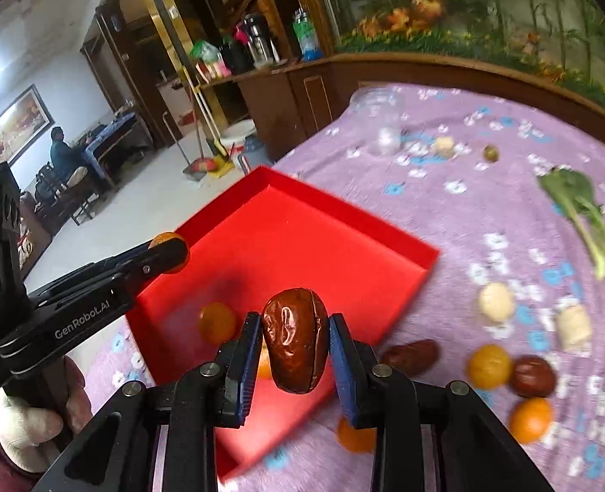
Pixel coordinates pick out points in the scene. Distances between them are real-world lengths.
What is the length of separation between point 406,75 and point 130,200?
9.105ft

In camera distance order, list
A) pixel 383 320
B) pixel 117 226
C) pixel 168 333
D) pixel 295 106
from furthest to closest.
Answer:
1. pixel 117 226
2. pixel 295 106
3. pixel 168 333
4. pixel 383 320

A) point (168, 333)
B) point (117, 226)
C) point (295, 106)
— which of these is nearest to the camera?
point (168, 333)

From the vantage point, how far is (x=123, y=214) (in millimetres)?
2239

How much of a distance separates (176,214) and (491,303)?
208.2cm

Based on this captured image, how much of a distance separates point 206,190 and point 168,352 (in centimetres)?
195.4

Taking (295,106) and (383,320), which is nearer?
(383,320)

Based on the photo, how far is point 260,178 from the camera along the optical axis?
0.324 m

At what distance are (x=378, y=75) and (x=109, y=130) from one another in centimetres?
338.1

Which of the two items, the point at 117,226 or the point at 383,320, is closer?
the point at 383,320

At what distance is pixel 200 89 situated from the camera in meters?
1.642

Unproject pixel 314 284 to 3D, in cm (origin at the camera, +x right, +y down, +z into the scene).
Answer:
(1.1, 3.4, 23.3)

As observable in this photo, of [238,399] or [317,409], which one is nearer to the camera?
[238,399]

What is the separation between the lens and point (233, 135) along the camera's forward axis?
5.785ft

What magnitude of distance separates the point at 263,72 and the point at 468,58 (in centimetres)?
107.4

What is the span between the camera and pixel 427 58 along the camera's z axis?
844mm

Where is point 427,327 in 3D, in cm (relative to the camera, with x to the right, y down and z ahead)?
(10.0, 6.4, 18.5)

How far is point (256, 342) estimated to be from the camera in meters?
0.101

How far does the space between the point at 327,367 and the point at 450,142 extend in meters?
0.326

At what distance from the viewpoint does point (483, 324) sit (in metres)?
0.169

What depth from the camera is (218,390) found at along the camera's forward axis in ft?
0.234

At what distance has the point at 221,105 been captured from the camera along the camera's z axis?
71.45 inches

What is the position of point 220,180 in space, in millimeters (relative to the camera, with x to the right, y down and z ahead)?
(-659, -532, 2010)
